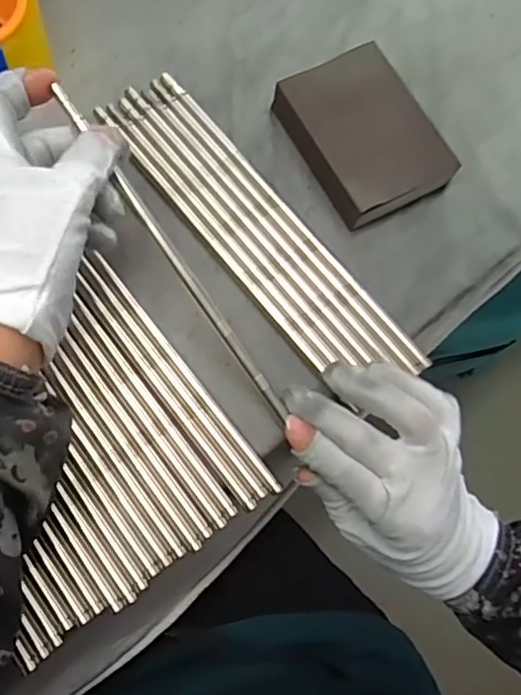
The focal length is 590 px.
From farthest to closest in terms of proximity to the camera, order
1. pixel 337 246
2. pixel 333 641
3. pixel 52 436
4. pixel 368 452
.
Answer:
pixel 333 641, pixel 337 246, pixel 368 452, pixel 52 436

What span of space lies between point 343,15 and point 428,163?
0.130 m

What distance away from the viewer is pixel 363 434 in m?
0.304

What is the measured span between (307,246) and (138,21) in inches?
7.58

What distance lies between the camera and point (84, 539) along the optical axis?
11.53 inches

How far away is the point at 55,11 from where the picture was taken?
1.234 feet

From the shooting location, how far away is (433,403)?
0.314 metres

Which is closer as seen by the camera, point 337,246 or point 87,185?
point 87,185

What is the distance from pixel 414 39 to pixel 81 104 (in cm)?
22.2

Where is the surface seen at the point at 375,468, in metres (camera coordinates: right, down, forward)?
(0.056, 0.060, 0.302)

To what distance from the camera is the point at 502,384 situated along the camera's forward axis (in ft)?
5.728

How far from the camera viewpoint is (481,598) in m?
0.336

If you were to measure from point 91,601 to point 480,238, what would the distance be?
0.301m

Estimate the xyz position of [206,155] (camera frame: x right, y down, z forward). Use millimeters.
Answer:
(-34, -117, 357)

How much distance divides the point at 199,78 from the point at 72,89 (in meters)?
0.081

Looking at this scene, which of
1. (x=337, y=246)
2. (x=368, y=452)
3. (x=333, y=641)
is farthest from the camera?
(x=333, y=641)

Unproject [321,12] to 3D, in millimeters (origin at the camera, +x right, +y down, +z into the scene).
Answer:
(40, -224, 396)

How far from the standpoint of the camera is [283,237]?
347mm

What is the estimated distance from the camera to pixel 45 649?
278 millimetres

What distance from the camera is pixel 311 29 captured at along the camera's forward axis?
392 millimetres

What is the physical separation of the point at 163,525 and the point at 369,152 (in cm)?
23.6

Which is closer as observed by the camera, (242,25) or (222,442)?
(222,442)

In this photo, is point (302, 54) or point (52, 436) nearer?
point (52, 436)
